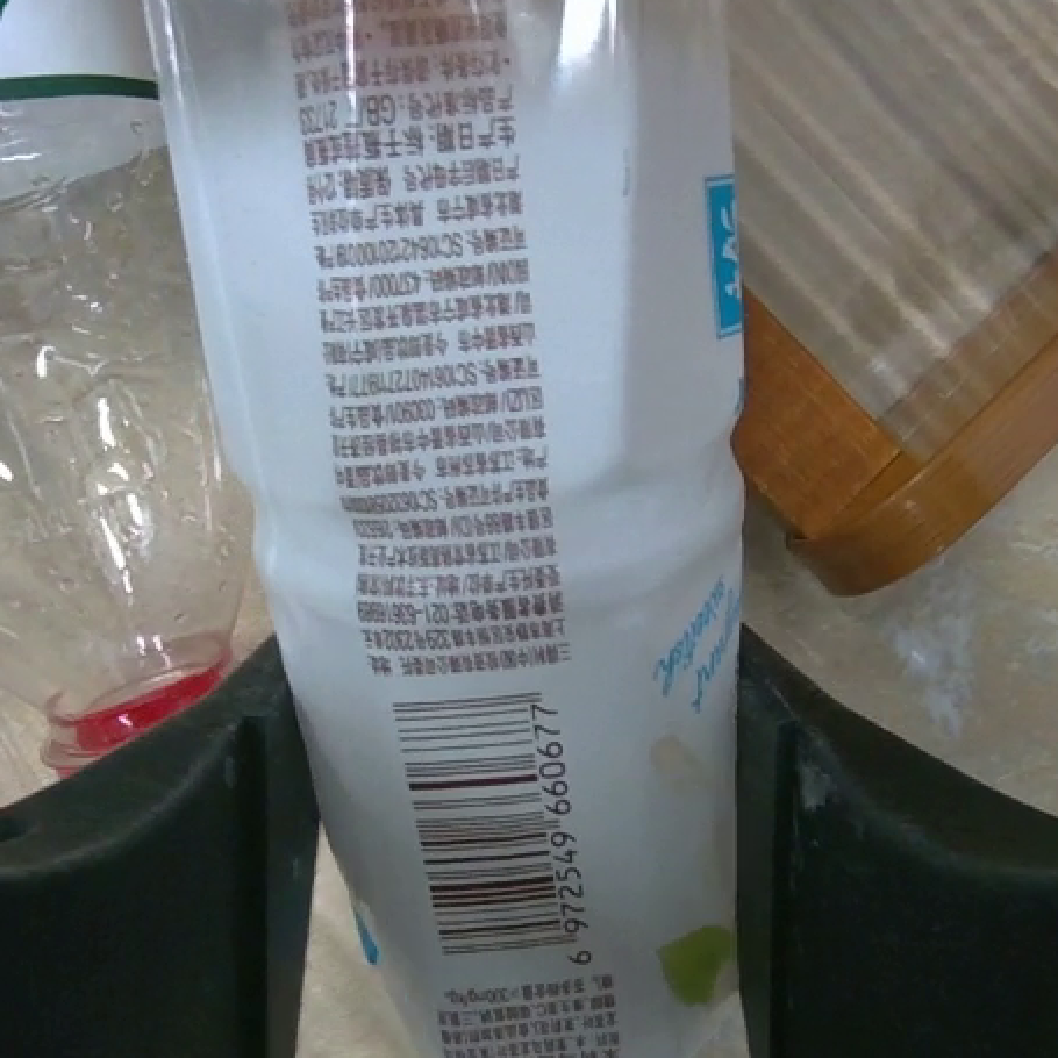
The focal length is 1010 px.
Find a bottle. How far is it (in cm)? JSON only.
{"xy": [452, 117], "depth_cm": 8.5}
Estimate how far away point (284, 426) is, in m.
0.09
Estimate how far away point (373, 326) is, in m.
0.09
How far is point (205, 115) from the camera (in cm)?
8.7
